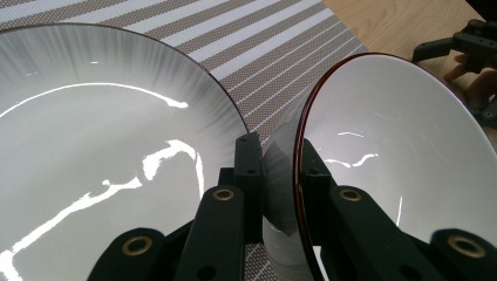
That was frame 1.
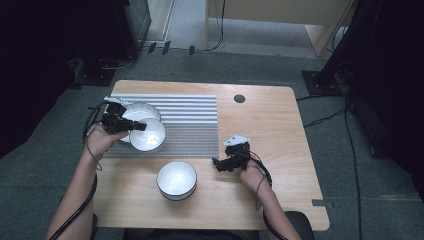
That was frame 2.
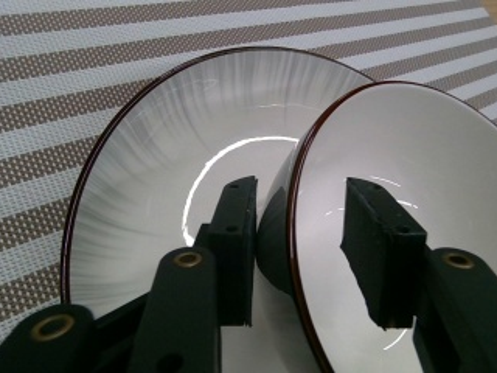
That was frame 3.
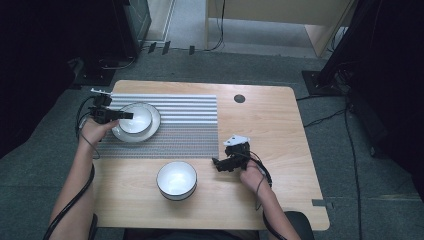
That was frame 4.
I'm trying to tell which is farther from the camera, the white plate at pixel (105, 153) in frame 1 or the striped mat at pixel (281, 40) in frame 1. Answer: striped mat
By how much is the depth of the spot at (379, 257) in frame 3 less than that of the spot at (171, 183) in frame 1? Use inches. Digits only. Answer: 3.5
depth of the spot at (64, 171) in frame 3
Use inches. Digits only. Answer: 5.4
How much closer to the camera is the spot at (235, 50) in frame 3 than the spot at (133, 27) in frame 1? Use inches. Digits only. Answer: 2.3
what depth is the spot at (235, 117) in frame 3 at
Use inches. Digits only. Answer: 6.2
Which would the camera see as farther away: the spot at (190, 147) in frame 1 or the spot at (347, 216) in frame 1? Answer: spot at (190, 147) in frame 1
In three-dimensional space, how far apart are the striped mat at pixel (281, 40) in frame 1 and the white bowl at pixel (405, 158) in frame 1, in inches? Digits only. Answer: 6.4
